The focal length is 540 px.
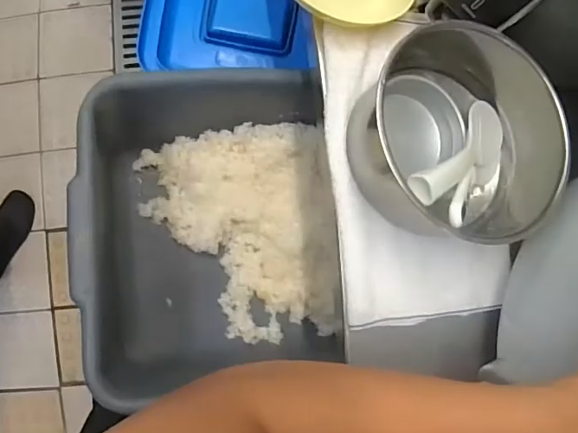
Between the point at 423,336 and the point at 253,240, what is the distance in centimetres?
30.7

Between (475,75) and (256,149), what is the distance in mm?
322

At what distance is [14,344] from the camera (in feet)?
4.002

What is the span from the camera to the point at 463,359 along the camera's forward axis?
562 mm

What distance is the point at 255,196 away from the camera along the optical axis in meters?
0.741

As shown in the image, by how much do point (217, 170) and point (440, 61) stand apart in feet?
1.121

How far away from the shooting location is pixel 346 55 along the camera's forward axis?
0.535 m

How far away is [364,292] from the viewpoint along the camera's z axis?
523 millimetres

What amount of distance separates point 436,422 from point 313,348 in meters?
0.506

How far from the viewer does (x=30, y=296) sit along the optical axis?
3.992 ft

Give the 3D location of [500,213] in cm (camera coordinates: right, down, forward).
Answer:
(23.0, -1.0, 54.8)

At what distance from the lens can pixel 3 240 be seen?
48.36 inches

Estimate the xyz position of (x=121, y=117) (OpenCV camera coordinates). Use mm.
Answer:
(-193, -121, 601)

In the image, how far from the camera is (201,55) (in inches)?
32.68

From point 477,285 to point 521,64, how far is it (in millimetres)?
236

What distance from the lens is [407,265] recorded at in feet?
1.758

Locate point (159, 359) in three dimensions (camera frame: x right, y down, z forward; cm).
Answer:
(-17.7, 19.5, 70.0)
